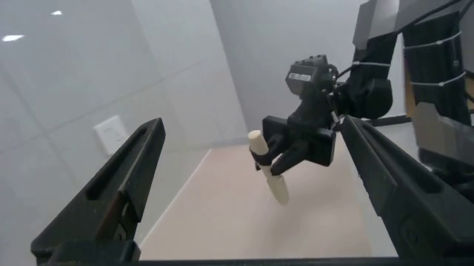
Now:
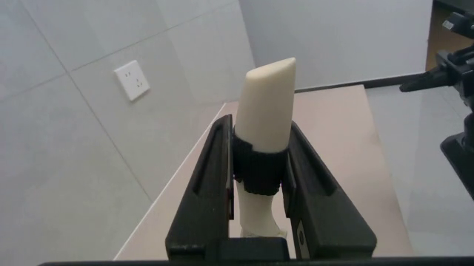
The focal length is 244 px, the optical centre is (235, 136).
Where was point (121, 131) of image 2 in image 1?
hidden
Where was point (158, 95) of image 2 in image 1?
hidden
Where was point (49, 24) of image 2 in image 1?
[31, 88]
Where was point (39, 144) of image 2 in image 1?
[3, 207]
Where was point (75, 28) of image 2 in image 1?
[58, 90]
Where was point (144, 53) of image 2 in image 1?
[126, 108]
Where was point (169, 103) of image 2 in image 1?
hidden
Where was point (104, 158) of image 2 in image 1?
hidden
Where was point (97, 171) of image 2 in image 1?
hidden
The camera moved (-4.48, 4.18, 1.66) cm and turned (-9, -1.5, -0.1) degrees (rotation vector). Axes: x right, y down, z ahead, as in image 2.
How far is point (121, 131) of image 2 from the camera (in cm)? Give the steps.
Same point in image 1: hidden, so can't triangulate
Depth ~ 60.7 cm
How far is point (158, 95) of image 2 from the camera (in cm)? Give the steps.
Same point in image 1: hidden, so can't triangulate
Depth ~ 73.8 cm
